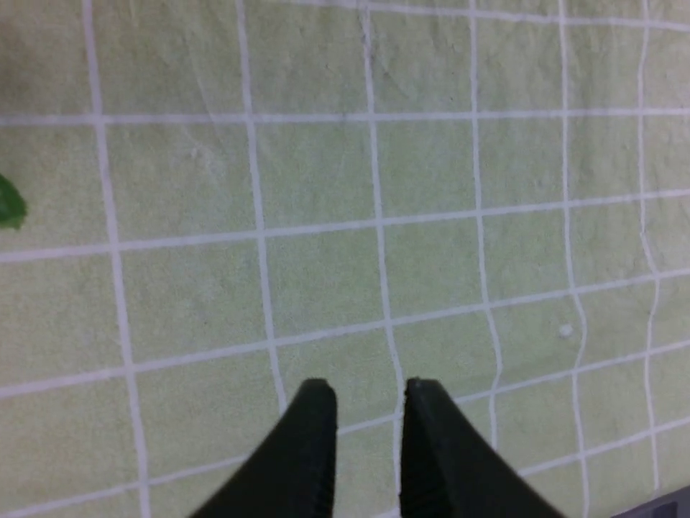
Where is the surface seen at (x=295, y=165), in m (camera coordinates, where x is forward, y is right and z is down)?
(0.230, -0.018, -0.033)

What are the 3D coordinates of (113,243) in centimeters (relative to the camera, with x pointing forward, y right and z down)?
(20.6, -7.2, -0.5)

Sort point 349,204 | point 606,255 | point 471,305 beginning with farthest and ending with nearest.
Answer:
point 606,255 → point 471,305 → point 349,204

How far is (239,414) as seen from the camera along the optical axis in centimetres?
22.6

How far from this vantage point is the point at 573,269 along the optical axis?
0.291 m

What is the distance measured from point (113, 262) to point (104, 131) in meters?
0.041

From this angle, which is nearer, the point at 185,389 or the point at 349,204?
the point at 185,389

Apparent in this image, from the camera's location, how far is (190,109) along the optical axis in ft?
0.703

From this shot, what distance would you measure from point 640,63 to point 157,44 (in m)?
0.219

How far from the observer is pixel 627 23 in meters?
0.296

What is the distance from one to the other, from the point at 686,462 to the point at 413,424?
296 millimetres

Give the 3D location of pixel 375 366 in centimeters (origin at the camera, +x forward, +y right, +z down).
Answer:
(24.9, 1.2, 4.1)

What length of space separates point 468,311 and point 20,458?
0.552 ft

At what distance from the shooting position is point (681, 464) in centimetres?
33.0

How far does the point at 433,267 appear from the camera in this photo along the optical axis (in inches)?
10.19

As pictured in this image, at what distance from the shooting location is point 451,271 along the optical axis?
26.3cm

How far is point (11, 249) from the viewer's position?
0.635 feet

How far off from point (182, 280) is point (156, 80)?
64 mm

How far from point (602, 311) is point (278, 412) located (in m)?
0.161

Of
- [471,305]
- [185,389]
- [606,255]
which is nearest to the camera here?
[185,389]

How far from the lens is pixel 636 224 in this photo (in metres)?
0.306

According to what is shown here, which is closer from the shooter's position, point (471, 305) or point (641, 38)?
point (471, 305)
